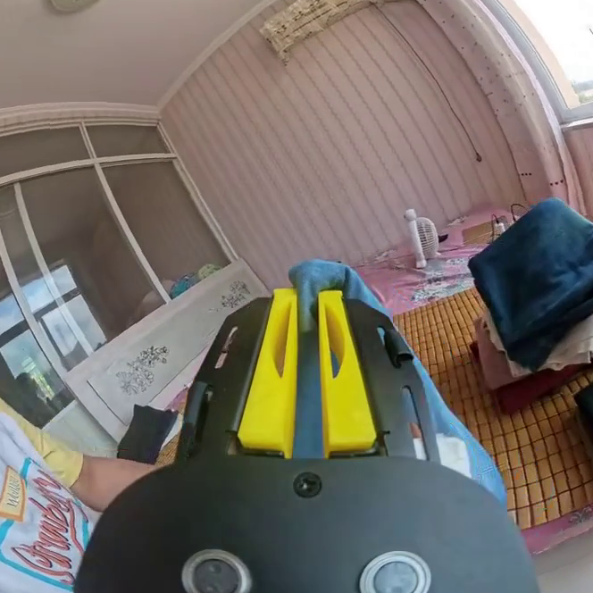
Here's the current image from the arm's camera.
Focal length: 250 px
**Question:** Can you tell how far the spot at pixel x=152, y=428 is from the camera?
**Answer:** 1015 mm.

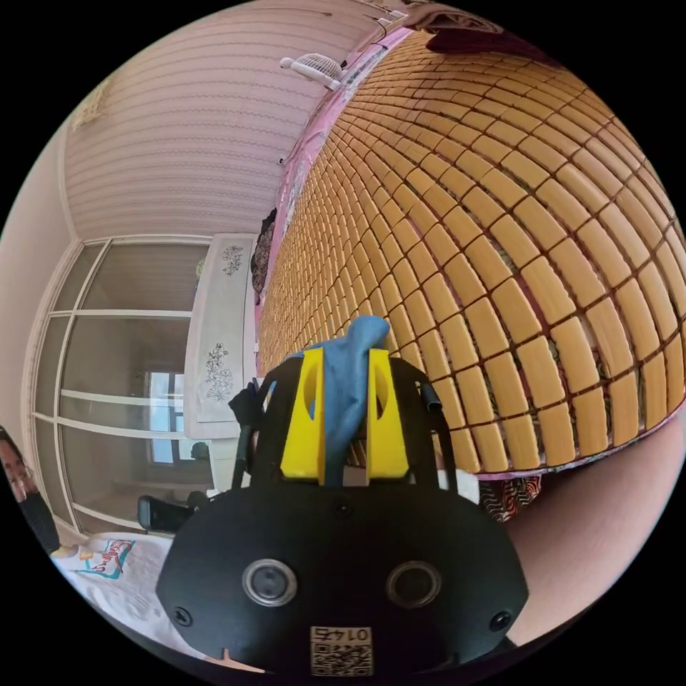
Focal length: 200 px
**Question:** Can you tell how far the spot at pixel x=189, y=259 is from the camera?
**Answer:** 1578 mm.

